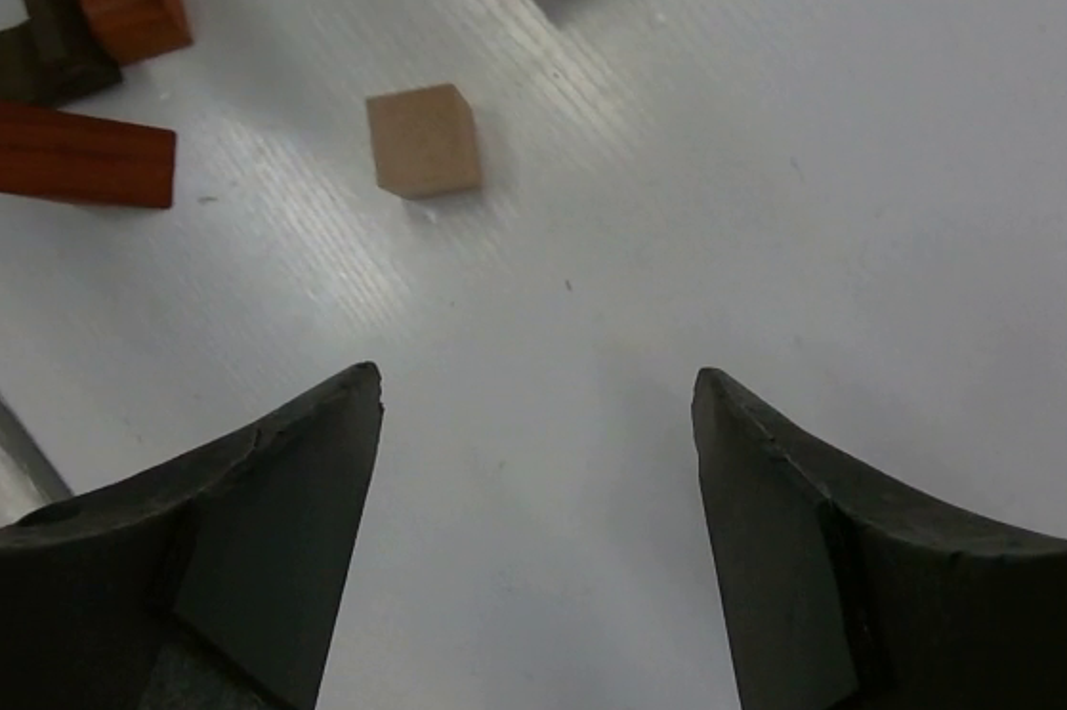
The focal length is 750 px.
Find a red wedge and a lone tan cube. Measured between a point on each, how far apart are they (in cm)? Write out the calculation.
Red wedge: pixel (75, 155), depth ≈ 25.6 cm
Lone tan cube: pixel (424, 140), depth ≈ 24.2 cm
Gap across the image ≈ 12.4 cm
Depth gap = 25.6 - 24.2 = 1.4 cm
Distance = sqrt(gap across the image^2 + depth gap^2) = sqrt(12.4^2 + 1.4^2) = 12.5 cm
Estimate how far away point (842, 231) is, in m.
0.261
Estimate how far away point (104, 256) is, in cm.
28.0
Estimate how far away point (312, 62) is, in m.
0.274
